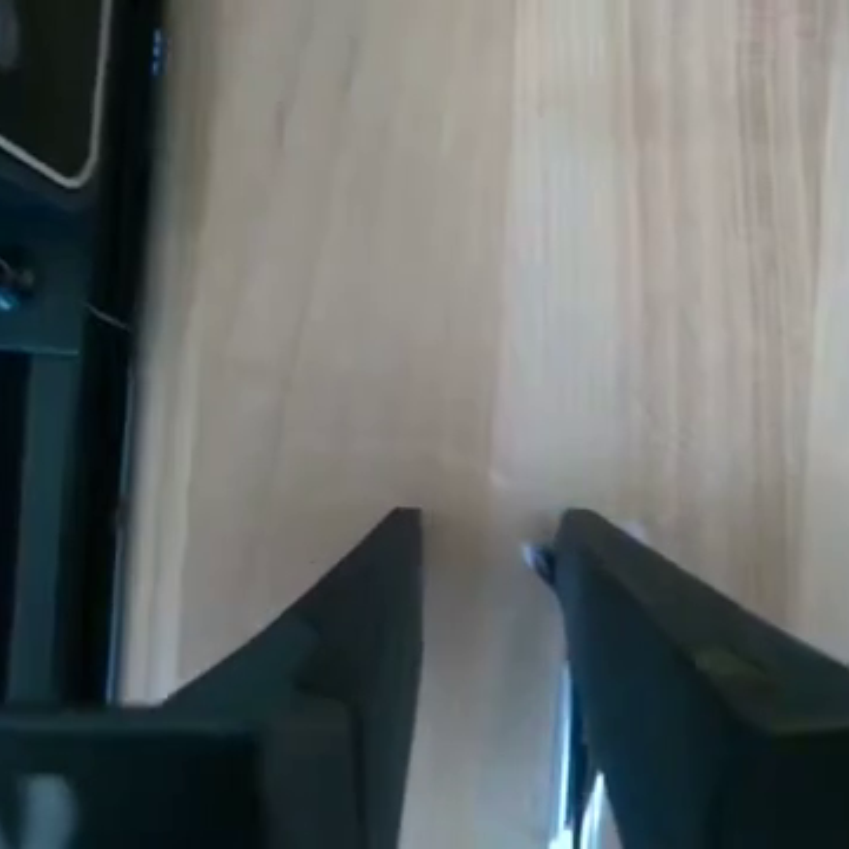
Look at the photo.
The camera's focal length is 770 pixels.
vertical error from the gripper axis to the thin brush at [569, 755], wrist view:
Down 2.6 cm.
